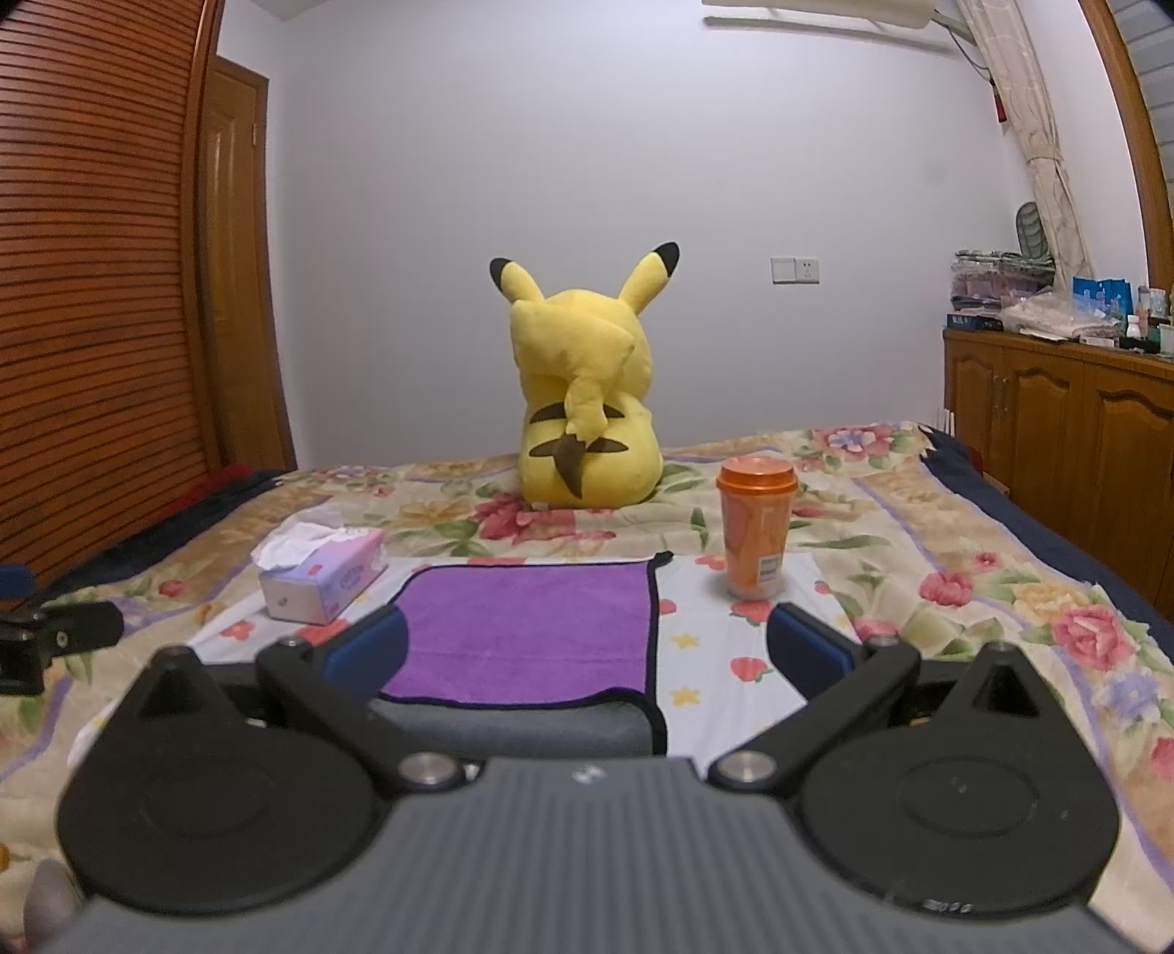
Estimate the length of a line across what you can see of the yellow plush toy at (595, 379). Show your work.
Real size ≈ 35.9 cm
Endpoints: (587, 291), (607, 508)
Size in pixels = √((607 - 587)² + (508 - 291)²) = 218 px
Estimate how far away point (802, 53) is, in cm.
140.5
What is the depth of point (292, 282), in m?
1.824
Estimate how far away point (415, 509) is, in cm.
96.1
